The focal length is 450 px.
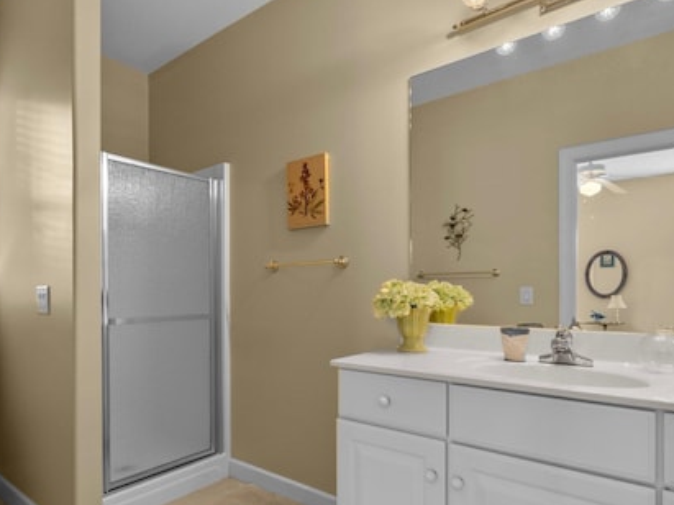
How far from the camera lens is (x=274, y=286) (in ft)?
8.09

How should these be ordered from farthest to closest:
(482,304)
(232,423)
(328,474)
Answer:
(232,423), (328,474), (482,304)

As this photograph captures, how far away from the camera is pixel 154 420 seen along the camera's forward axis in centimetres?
227

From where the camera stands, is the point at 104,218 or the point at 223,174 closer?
the point at 104,218

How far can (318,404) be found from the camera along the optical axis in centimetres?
225

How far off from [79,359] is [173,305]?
28.1 inches

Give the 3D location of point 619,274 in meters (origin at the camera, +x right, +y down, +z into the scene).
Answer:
(0.94, 0.08, 1.63)

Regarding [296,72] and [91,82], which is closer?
[91,82]

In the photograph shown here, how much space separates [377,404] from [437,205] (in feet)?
2.94

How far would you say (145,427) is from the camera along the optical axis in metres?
2.22

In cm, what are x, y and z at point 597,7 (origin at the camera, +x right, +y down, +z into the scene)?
(87, -83, 169)

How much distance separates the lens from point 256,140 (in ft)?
8.41

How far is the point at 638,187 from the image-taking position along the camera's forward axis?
161 cm

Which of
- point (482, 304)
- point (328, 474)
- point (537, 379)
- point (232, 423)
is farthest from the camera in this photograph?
point (232, 423)

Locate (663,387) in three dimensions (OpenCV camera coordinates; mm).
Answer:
(800, 340, 1193)

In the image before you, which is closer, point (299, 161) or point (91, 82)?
point (91, 82)

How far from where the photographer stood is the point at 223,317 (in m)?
2.66

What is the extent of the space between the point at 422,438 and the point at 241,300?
1.52 metres

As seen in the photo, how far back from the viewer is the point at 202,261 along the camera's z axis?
8.55 feet

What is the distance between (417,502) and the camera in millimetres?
1342

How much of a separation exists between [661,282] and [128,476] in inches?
94.4

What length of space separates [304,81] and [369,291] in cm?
114

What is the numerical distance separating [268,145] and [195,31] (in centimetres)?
95
